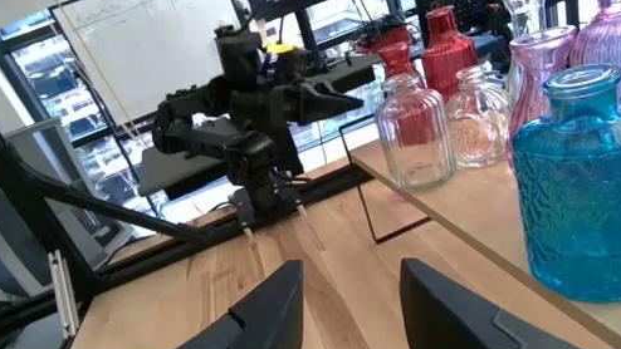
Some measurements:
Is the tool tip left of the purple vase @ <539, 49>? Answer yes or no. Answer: Yes.
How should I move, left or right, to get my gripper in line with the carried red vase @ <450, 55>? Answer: Right.
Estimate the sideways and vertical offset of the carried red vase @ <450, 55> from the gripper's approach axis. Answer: Right: 13.5 cm / up: 5.4 cm.
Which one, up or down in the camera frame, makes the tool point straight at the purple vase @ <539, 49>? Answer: Up.
